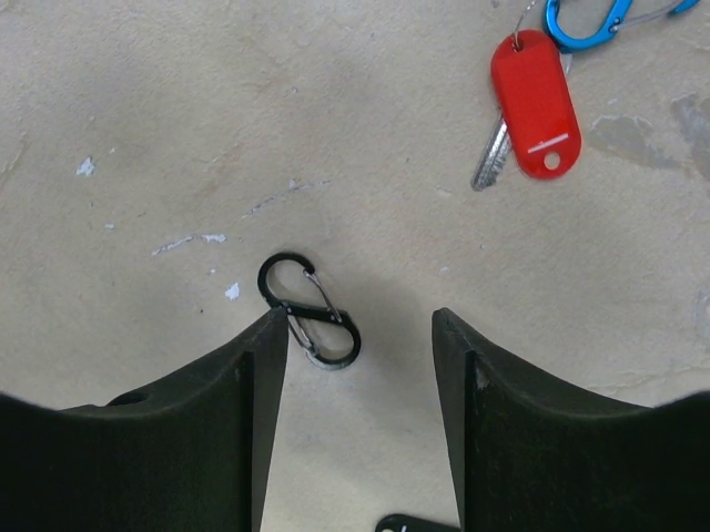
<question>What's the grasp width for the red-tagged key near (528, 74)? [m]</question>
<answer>roughly 0.022 m</answer>
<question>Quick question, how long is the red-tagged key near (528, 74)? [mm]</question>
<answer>roughly 47 mm</answer>
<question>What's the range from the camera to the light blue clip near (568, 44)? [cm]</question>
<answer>roughly 13.7 cm</answer>
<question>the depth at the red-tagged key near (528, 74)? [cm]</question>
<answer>roughly 14.1 cm</answer>
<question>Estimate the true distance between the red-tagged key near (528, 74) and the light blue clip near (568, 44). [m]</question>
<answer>roughly 0.014 m</answer>
